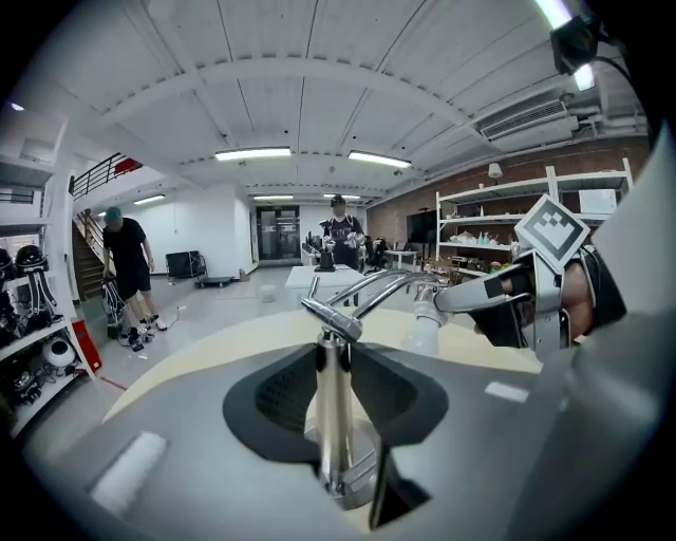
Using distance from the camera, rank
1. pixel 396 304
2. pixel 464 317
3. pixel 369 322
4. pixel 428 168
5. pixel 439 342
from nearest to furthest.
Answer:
1. pixel 439 342
2. pixel 369 322
3. pixel 464 317
4. pixel 396 304
5. pixel 428 168

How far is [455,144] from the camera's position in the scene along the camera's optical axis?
2120mm

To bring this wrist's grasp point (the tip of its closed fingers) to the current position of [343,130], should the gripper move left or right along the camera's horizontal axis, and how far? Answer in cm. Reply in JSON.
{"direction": "right", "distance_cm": 17.7}

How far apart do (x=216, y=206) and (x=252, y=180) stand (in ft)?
4.308

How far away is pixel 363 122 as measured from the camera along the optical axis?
1965mm

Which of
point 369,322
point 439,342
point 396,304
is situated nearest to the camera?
point 439,342

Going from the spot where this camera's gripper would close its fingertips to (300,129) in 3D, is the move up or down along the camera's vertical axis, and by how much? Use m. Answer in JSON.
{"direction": "up", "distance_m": 2.307}

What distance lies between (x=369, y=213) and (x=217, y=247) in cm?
484.6

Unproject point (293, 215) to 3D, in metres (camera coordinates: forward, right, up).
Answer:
(4.945, -1.293, 1.645)

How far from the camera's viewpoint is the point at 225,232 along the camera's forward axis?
390.4cm

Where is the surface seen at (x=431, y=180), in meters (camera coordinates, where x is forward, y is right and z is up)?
(3.452, 2.562, 2.226)

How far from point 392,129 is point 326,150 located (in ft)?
4.518

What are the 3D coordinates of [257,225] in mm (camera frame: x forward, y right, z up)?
(5043, -2584, 1367)

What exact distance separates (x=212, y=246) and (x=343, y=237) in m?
3.989

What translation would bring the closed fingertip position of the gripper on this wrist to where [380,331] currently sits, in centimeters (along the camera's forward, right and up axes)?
(39.5, 15.5, -17.1)

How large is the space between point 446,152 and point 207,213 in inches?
239.79

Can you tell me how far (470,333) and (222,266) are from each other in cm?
506.2

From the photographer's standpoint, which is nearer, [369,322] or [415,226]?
[369,322]

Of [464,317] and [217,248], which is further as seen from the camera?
[217,248]

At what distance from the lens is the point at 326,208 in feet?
16.455

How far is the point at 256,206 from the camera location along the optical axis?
4947mm

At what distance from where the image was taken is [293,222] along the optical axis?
4.964 meters

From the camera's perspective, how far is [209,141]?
1921 mm

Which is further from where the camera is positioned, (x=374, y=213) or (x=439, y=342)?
(x=374, y=213)

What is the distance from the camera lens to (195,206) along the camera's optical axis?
3.508m

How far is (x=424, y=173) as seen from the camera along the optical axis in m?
3.670

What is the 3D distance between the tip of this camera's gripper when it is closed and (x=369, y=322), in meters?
0.503
